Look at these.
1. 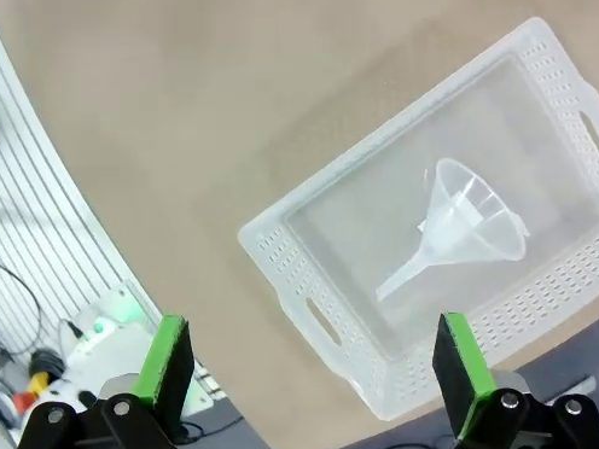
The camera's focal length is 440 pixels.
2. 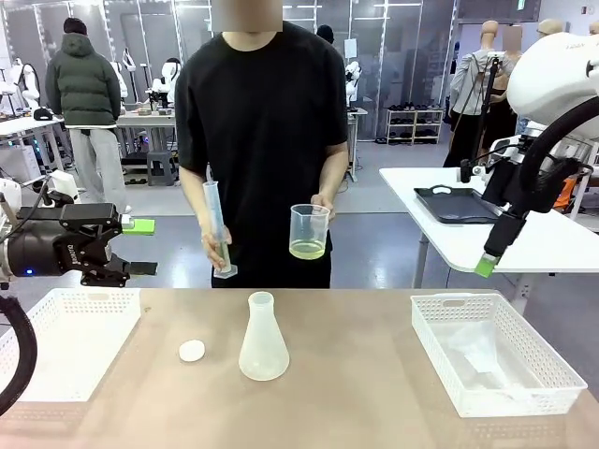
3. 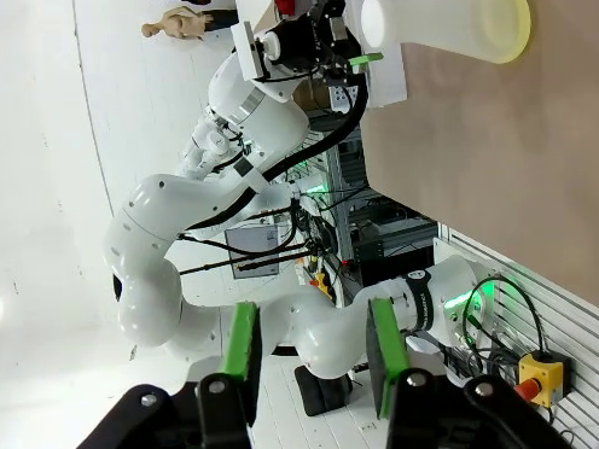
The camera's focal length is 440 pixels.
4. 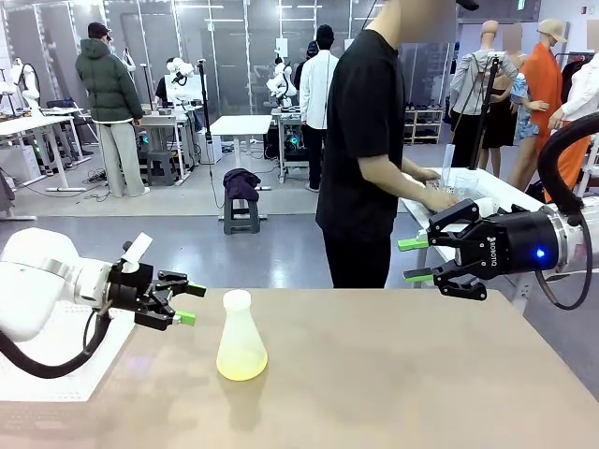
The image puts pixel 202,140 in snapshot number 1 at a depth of 40 cm.
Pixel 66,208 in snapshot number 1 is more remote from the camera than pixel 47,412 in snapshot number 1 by 53 cm.
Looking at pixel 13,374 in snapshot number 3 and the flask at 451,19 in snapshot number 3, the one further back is pixel 13,374 in snapshot number 3.
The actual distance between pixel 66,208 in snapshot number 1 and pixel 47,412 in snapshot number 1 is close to 61 cm.
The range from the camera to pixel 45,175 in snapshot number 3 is 402 cm.
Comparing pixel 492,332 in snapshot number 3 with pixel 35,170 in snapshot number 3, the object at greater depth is pixel 35,170 in snapshot number 3.
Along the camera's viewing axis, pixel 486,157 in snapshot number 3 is 53 cm out.
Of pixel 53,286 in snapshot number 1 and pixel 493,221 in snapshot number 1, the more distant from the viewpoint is pixel 53,286 in snapshot number 1.
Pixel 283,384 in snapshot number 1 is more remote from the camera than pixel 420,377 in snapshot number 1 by 8 cm.
